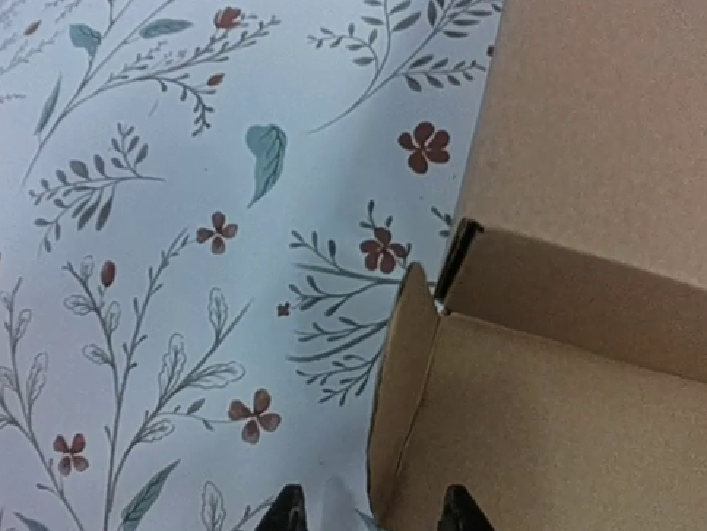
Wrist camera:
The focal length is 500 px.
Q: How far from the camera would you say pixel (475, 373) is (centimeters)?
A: 12.5 centimeters
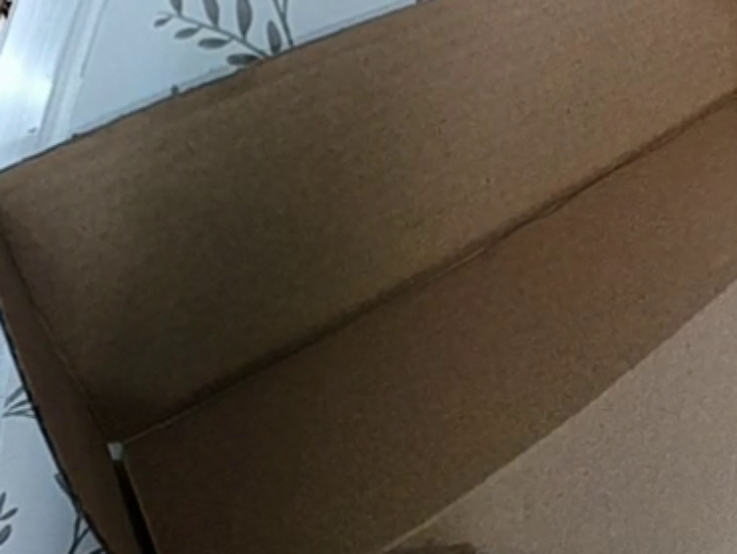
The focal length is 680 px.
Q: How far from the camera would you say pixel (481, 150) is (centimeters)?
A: 14.7 centimeters
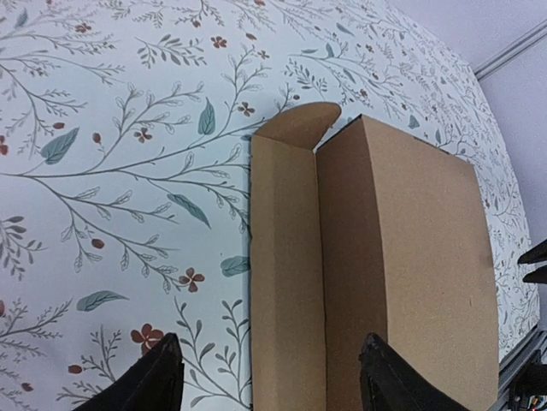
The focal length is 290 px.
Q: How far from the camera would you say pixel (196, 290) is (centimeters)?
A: 17.2 centimeters
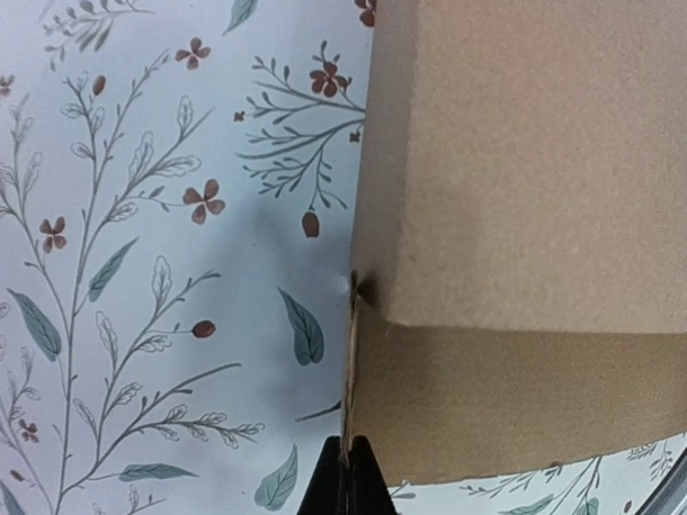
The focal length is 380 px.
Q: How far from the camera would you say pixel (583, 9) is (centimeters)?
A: 6.9 centimeters
